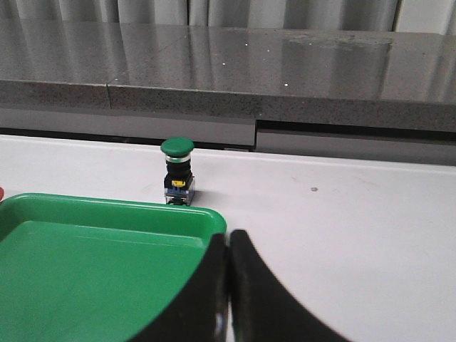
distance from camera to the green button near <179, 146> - 399 millimeters
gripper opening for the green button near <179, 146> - 36 millimeters
